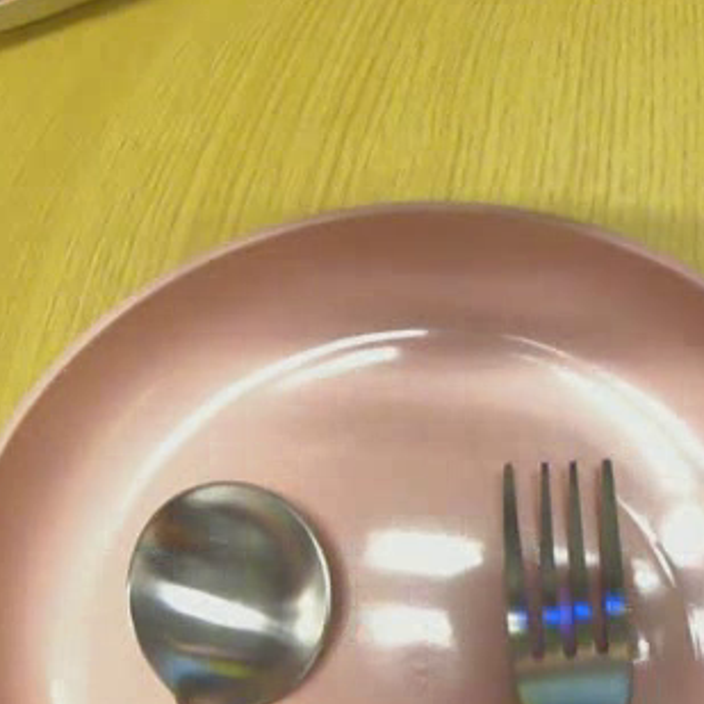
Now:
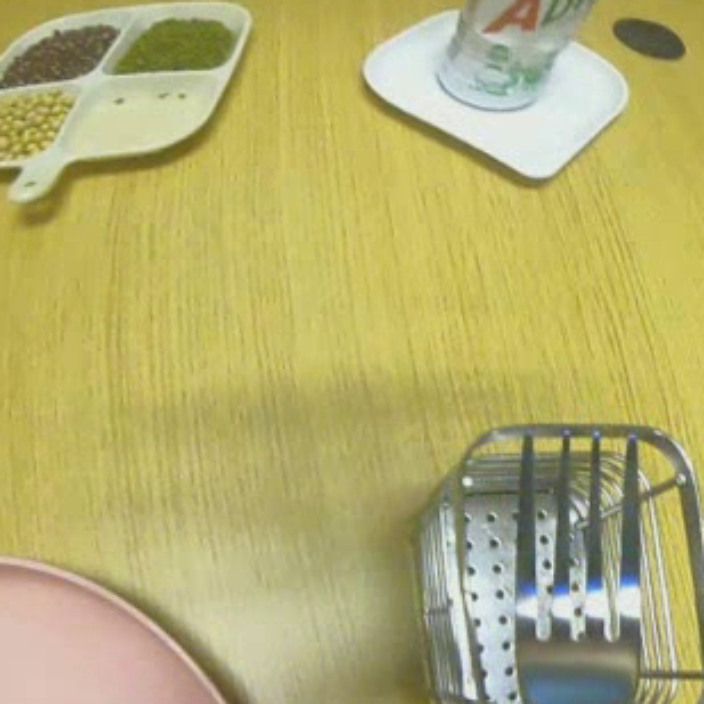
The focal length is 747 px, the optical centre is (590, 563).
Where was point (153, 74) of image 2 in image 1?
out of view
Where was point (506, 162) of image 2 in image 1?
out of view
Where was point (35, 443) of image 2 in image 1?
[614, 145]
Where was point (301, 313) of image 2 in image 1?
out of view
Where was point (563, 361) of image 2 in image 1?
out of view
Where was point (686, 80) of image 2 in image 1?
out of view
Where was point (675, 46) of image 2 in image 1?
out of view
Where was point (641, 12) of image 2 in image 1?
out of view
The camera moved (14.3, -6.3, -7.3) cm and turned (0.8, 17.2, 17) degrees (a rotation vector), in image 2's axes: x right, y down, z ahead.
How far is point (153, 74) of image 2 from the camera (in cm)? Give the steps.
Match in image 1: out of view, so can't triangulate
Depth by eye ≈ 26.4 cm
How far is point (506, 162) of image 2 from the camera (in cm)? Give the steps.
Match in image 1: out of view, so can't triangulate
Depth by eye ≈ 34.2 cm
